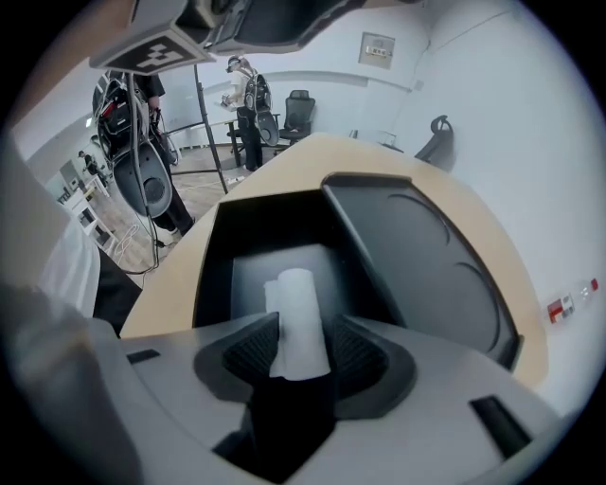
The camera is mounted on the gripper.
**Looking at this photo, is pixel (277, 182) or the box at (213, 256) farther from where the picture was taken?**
That would be pixel (277, 182).

